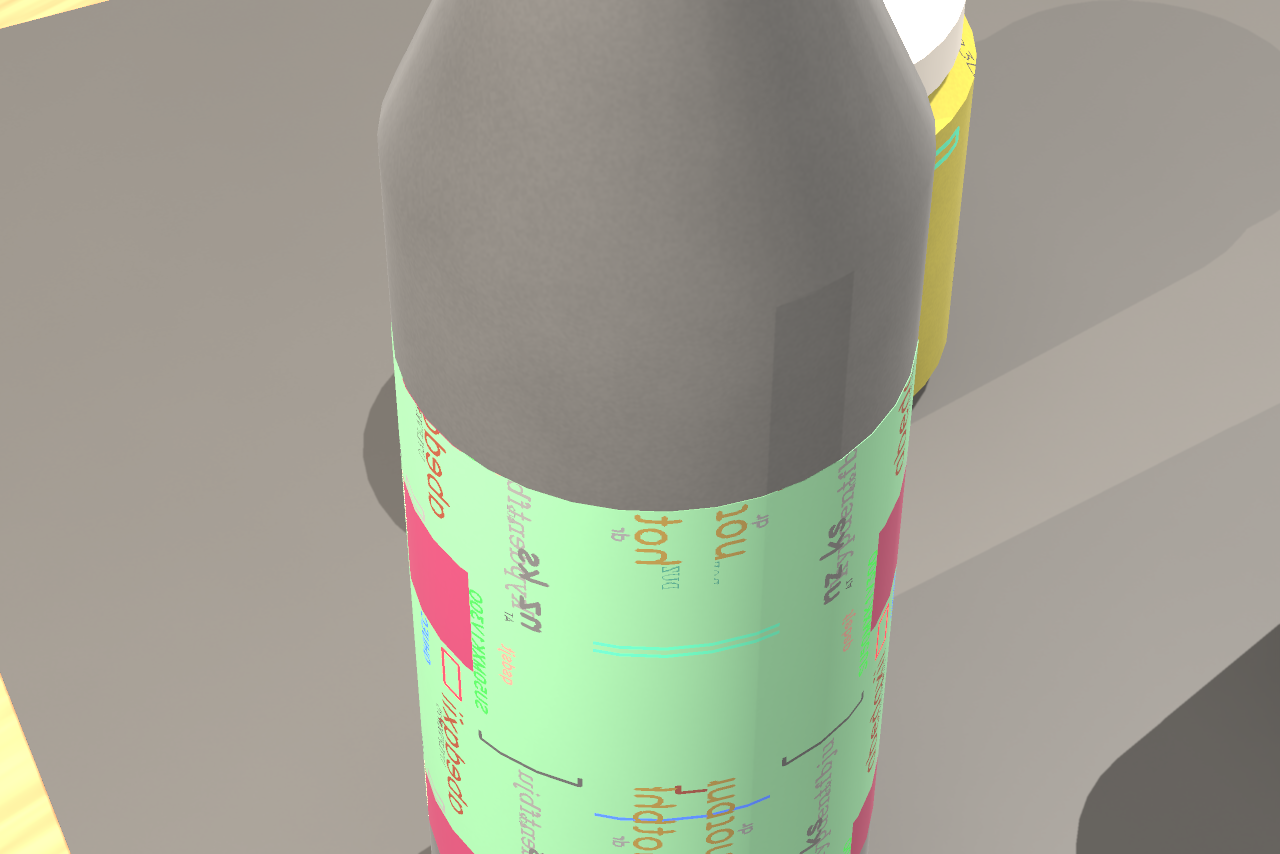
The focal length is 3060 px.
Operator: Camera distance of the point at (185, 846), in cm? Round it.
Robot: 56 cm.
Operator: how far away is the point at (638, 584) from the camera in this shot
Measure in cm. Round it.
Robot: 43 cm.
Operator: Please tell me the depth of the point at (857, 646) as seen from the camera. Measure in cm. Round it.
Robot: 46 cm.
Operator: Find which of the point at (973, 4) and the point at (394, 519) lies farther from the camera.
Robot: The point at (973, 4).
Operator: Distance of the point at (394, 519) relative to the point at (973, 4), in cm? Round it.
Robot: 21 cm.
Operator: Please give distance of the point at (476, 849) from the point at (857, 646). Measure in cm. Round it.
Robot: 8 cm.
